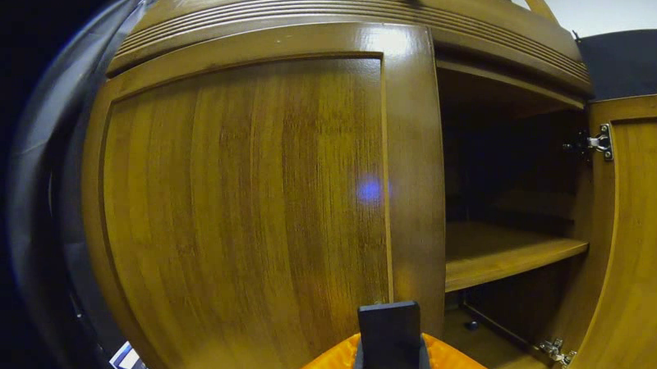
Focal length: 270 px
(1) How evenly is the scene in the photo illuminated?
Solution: The illumination is uneven, with bright reflections on some surfaces and deep shadow at the far left and in the recesses.
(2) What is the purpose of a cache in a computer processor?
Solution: A cache stores frequently used data and instructions close to the processor so that they can be accessed more quickly than from main memory.
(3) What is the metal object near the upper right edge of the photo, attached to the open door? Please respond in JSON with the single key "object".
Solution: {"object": "hinge"}
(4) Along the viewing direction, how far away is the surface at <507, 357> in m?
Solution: 0.287
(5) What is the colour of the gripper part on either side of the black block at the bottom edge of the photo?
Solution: It is orange.
